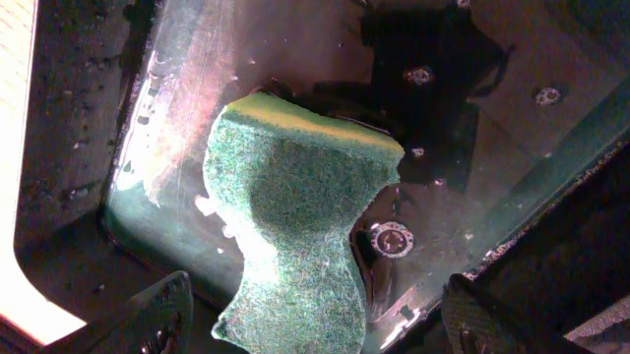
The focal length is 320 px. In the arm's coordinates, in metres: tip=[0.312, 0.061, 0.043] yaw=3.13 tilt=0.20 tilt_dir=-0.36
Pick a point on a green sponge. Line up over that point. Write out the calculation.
Green sponge: pixel (294, 226)
Where the gripper would land: (327, 245)
Offset right in the image ≈ -0.011 m
Offset up in the image ≈ 0.008 m
Image right, in the arm's axes = (cos(yaw), sin(yaw)) = (cos(3.13), sin(3.13)) = (-1.000, 0.012)
Image up, in the arm's axes = (-sin(yaw), cos(yaw)) = (-0.012, -1.000)
Move = offset right × image right + offset up × image up = -0.011 × (-1.000, 0.012) + 0.008 × (-0.012, -1.000) = (0.011, -0.008) m
Target = tip + move = (0.312, 0.061) + (0.011, -0.008) = (0.323, 0.053) m
Length of the move = √(0.011² + (-0.008)²) = 0.014 m
Already lined up (within 0.02 m)? 0.014 < 0.02, so yes
